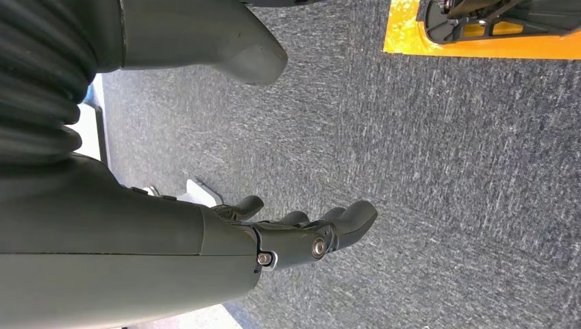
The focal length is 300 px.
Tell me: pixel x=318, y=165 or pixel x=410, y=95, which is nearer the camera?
Pixel x=410, y=95 is closer to the camera.
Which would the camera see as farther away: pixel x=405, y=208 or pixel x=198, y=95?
Pixel x=198, y=95 is further away.
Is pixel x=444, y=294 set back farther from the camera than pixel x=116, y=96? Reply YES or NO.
NO
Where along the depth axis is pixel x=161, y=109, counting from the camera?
The depth is 1.363 m.
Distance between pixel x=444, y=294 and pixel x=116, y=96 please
Somewhere around 2.100 m.
